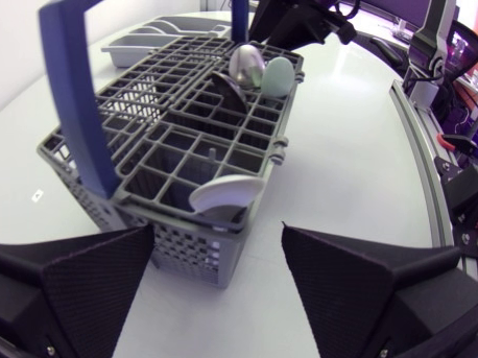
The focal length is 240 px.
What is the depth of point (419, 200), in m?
0.24
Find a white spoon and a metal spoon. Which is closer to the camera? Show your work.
White spoon: pixel (226, 197), depth ≈ 8.8 cm
Metal spoon: pixel (245, 65), depth ≈ 15.6 cm
Compare the depths: 8.8 < 15.6
Closer to the camera: white spoon
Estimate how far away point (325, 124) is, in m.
0.34
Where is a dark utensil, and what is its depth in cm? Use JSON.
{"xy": [233, 95], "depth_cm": 13.3}
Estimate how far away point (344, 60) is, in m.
0.54
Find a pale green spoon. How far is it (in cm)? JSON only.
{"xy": [278, 74], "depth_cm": 14.4}
